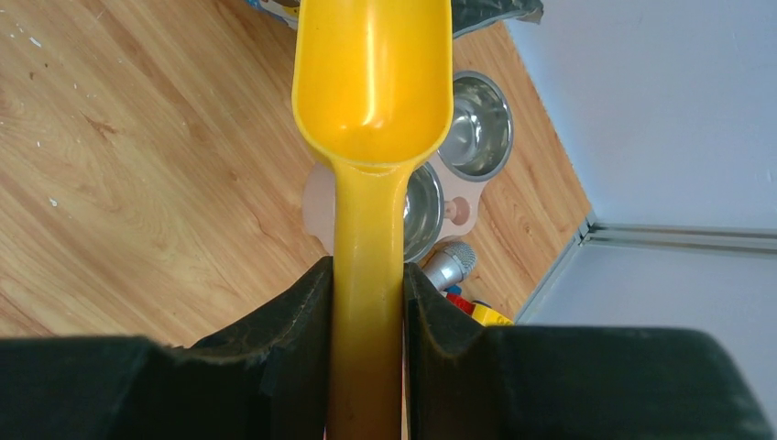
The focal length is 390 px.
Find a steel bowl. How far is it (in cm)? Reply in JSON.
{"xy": [476, 147], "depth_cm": 52.2}
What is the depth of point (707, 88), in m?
0.471
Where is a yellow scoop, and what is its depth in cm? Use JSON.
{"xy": [373, 68], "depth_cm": 16.3}
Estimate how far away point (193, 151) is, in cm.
36.5
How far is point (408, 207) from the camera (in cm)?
47.8
